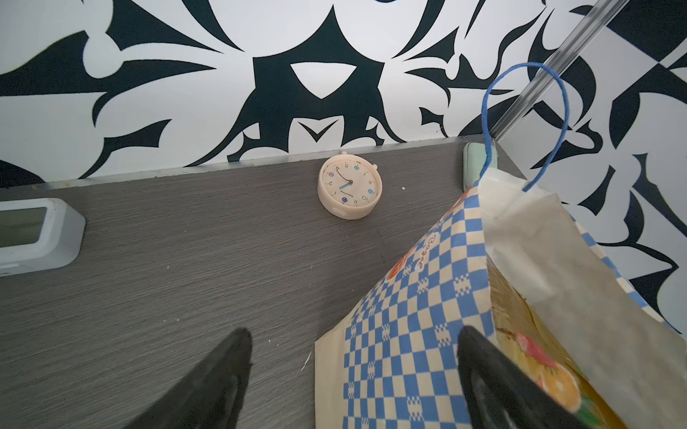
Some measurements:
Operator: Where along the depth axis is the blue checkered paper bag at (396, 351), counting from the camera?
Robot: 0.198 metres.
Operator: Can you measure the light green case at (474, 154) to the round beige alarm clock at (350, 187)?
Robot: 0.353 metres.
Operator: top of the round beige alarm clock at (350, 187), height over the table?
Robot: 0.036 metres.
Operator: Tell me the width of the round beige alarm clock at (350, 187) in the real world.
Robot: 0.122 metres.
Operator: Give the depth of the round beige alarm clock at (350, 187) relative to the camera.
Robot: 0.460 metres.
